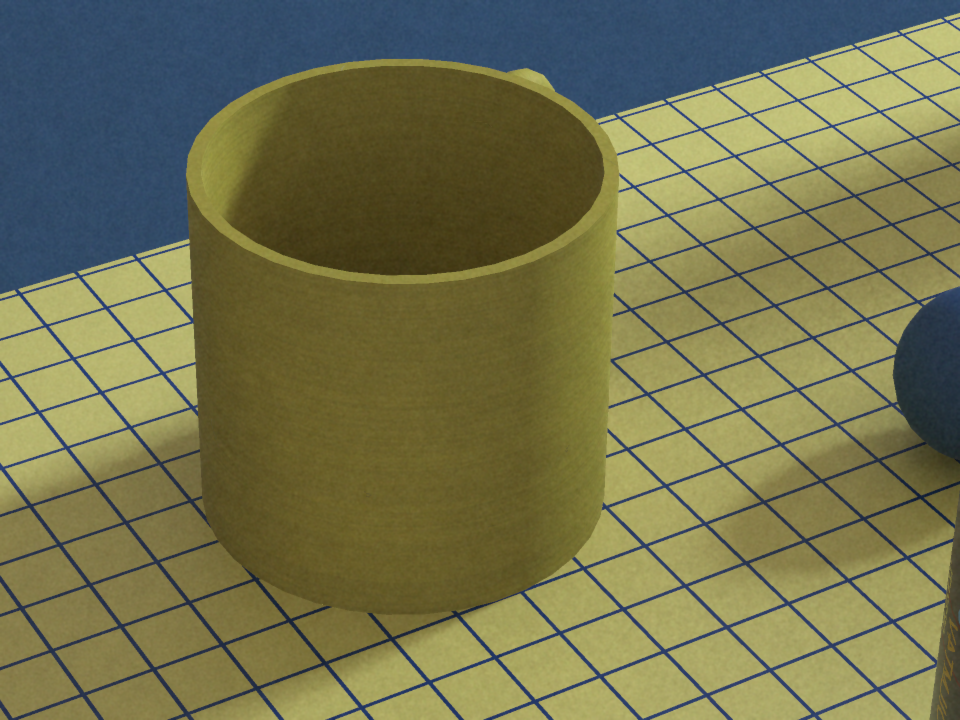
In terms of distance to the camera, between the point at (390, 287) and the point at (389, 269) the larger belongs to the point at (389, 269).
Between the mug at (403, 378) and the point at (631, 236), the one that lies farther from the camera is the point at (631, 236).
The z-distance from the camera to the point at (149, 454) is 0.67 meters.
